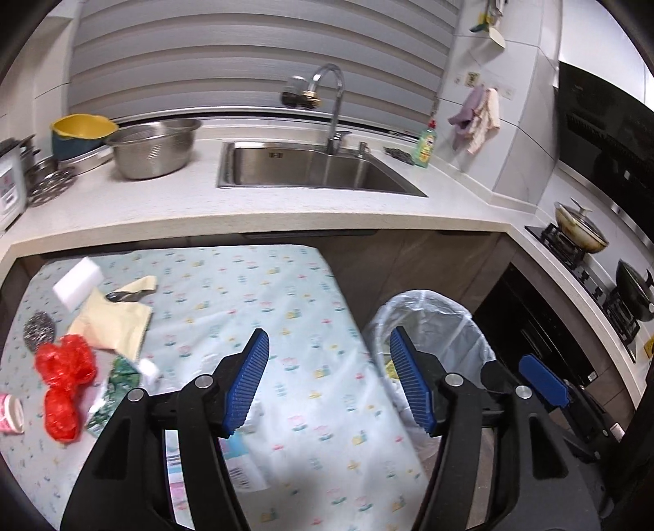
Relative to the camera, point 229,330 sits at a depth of 0.312 m.
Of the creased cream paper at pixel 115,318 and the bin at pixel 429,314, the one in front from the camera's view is the creased cream paper.
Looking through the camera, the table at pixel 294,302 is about 0.374 m away.
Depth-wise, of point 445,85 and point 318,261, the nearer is point 318,261.
